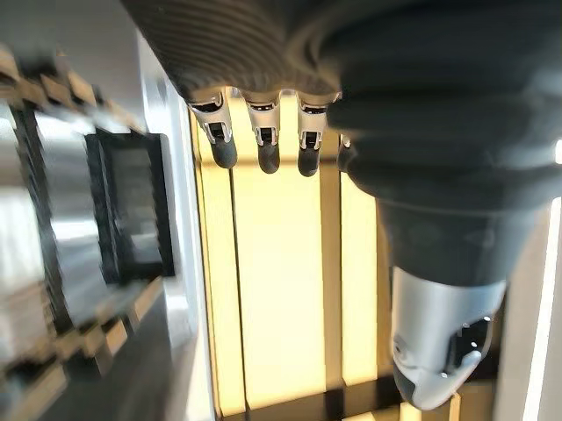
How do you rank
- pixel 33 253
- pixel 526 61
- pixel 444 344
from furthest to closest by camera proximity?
pixel 33 253, pixel 444 344, pixel 526 61

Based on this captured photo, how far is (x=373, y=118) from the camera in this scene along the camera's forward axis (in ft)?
0.17

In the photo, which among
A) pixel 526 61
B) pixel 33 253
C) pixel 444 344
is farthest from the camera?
pixel 33 253

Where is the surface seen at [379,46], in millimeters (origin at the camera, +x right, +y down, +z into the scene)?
(15, -29, 45)

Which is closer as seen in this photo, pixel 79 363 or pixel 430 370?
pixel 430 370

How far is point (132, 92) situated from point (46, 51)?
5.2 cm

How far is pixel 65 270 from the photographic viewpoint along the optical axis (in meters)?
0.17

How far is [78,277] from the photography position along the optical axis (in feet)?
0.59

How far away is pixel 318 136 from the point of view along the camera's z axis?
0.553 feet

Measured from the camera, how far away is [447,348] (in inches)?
2.53

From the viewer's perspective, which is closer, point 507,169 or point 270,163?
point 507,169

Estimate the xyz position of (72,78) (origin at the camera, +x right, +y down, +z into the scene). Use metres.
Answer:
(-0.124, -0.086, 0.159)

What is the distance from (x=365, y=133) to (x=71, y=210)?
19.1 centimetres

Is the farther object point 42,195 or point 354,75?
point 42,195

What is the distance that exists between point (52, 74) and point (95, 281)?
0.13 m

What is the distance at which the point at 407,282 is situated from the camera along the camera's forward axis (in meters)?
0.06

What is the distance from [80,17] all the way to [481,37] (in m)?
0.23

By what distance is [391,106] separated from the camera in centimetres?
4.9

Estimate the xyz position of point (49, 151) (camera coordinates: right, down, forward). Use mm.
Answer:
(-134, -42, 155)

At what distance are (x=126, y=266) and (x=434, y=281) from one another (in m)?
0.22

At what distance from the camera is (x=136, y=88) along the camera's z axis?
0.663 ft

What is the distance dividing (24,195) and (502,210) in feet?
0.67

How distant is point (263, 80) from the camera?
78 millimetres
